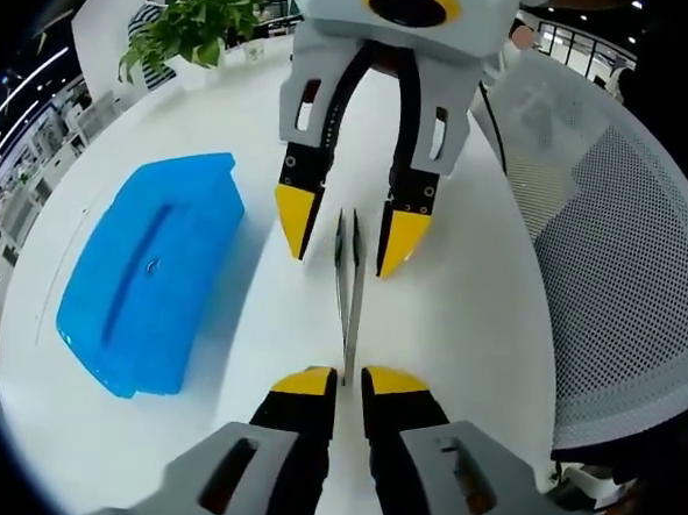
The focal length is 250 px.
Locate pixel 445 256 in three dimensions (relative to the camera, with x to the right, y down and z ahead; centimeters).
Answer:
(7.0, -0.1, 16.0)

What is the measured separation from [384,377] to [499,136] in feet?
1.056

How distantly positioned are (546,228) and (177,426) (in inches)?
13.39

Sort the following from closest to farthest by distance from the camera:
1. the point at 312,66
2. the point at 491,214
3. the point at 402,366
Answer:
the point at 312,66
the point at 402,366
the point at 491,214

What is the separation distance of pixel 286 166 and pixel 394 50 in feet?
0.260

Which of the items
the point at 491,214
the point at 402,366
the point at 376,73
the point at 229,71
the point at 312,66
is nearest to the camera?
the point at 312,66

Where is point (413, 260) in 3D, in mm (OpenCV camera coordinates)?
(46, 2, 159)

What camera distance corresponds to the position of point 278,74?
1.383 ft

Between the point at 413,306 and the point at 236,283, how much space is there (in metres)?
0.116

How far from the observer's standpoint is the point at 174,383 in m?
0.107

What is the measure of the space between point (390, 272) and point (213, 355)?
0.124m

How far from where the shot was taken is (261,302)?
0.146 metres

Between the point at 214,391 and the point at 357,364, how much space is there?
0.087 metres

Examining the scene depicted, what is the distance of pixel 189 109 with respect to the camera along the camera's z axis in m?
0.362

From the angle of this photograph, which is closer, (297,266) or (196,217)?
(196,217)

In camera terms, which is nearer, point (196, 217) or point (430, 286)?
point (196, 217)

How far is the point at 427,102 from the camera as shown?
0.091 m

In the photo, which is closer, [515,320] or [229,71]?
[515,320]

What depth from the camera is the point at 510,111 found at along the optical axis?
0.232 metres

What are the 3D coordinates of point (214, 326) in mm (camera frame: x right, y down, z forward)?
(-83, 44, 138)

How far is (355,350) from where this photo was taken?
130mm

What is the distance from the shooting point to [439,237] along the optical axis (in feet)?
0.554

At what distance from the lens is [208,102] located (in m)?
0.366
